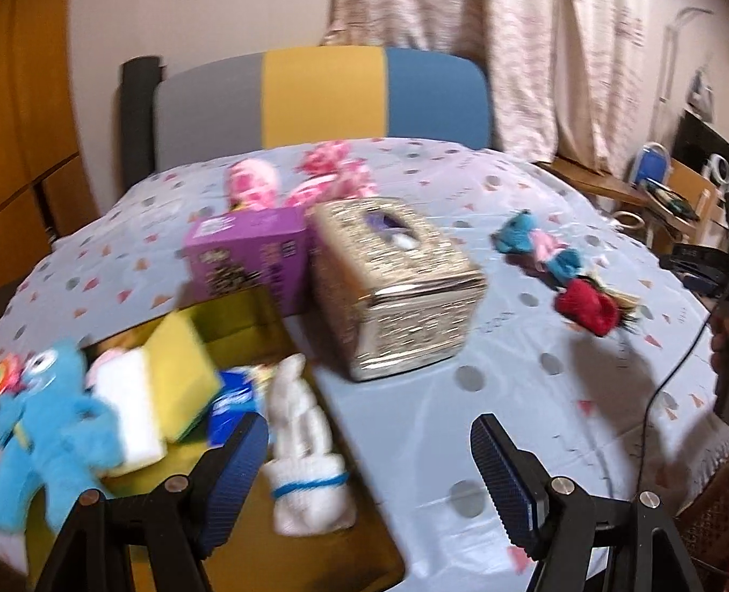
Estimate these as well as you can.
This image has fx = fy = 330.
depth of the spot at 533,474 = 7 cm
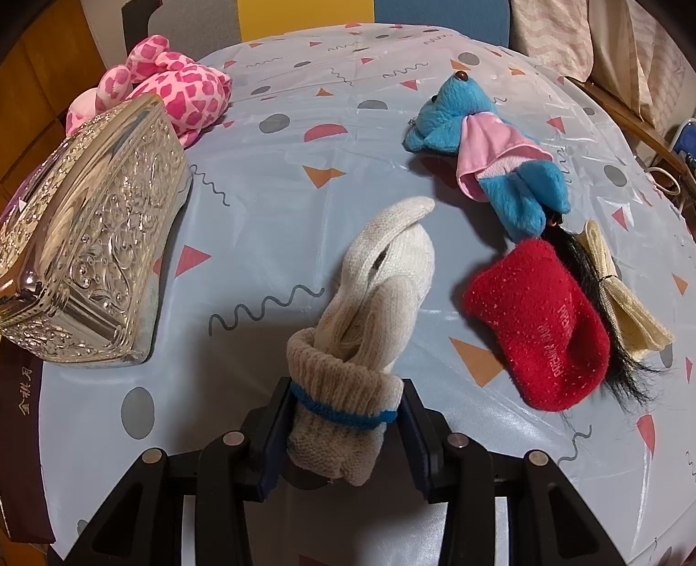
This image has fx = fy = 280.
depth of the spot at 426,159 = 21 cm
